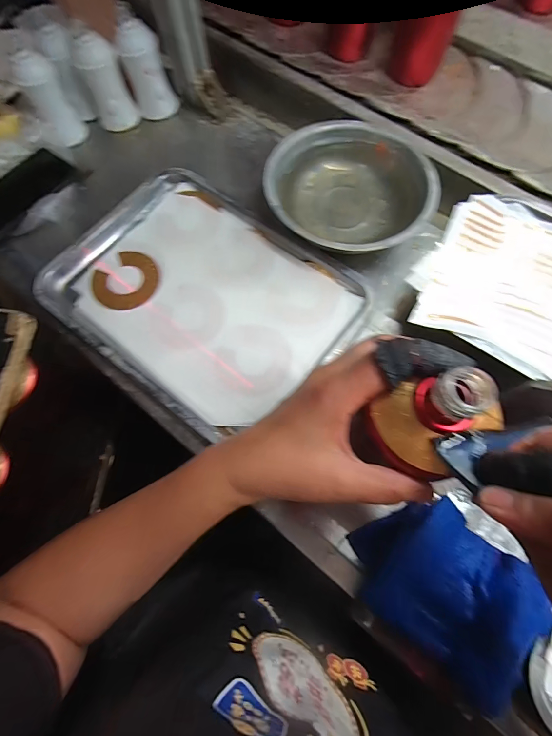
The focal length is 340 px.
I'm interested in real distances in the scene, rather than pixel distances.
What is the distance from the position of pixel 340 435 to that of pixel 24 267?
0.474 meters

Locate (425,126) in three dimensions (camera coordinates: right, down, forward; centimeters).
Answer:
(20.7, -33.5, 47.8)

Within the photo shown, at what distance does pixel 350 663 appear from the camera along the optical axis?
0.283 m

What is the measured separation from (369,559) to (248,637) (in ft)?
0.440

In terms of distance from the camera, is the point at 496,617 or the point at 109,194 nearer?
the point at 496,617

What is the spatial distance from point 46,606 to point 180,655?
9.7cm

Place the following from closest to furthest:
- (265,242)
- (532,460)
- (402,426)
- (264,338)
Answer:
(532,460) → (402,426) → (264,338) → (265,242)

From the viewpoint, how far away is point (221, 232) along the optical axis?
452 mm

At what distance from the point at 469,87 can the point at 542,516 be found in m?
0.626

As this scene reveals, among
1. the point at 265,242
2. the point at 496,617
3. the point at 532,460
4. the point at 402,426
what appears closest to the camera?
the point at 532,460

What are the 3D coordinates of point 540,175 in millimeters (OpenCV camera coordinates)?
(349, -254, 456)

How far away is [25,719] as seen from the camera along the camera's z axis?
0.629 ft

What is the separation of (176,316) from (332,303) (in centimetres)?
18.6

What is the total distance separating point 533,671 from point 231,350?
0.390m

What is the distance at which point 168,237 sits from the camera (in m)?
0.452

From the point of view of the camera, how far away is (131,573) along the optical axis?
9.70 inches

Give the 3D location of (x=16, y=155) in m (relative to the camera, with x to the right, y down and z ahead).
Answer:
(-0.364, -0.298, 0.483)

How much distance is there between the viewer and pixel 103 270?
0.436 m

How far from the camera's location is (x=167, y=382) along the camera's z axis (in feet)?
1.196

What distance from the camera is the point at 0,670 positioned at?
19.5cm

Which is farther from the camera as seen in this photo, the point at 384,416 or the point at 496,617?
the point at 496,617

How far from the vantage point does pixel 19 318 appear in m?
0.326
